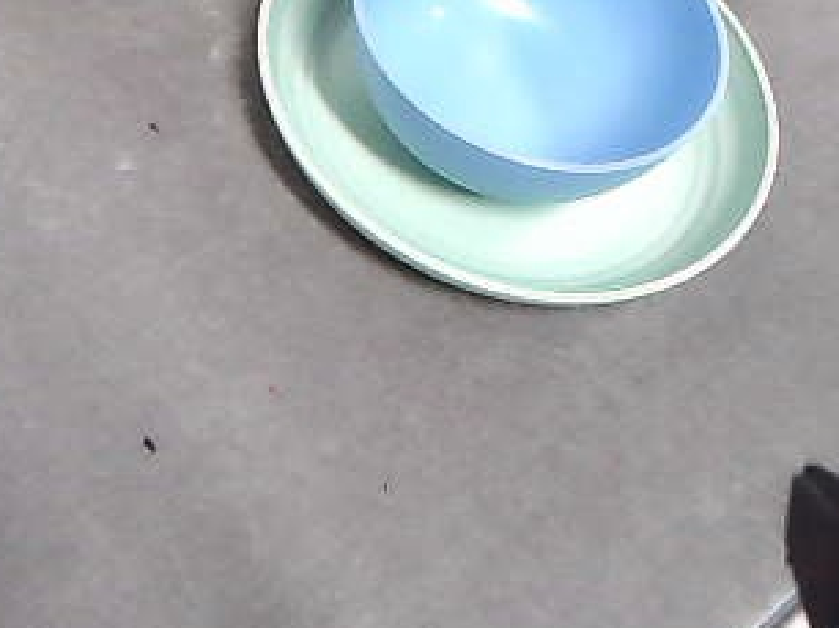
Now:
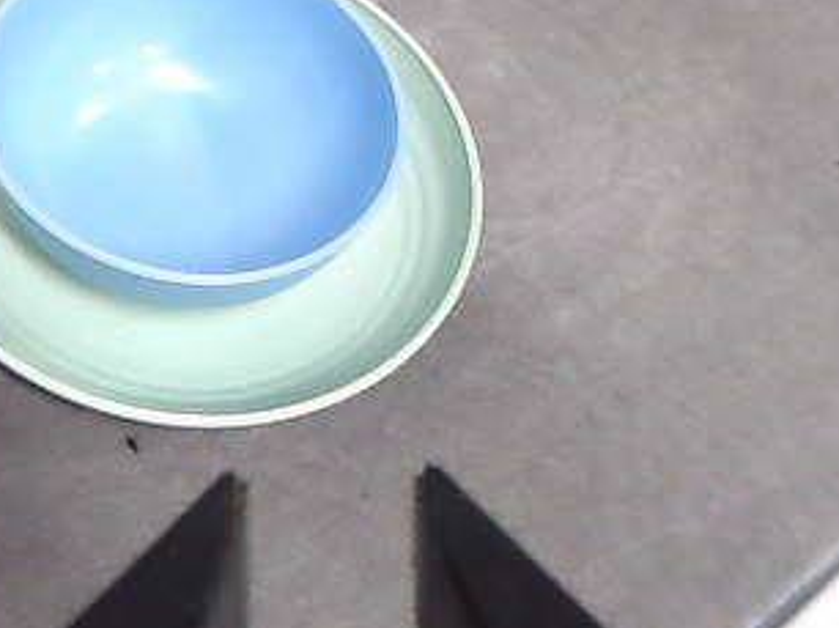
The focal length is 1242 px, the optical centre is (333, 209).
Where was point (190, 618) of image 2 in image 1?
on the gripper
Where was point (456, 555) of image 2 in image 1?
on the gripper
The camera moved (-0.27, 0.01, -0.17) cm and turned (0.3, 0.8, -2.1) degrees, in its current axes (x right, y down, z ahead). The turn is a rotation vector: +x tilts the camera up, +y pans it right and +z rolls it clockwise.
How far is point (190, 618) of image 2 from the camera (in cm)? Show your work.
In image 1: it moves with the camera, so can't triangulate
Estimated depth ≈ 9.2 cm
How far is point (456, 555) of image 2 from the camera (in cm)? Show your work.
In image 1: it moves with the camera, so can't triangulate
Estimated depth ≈ 10.2 cm
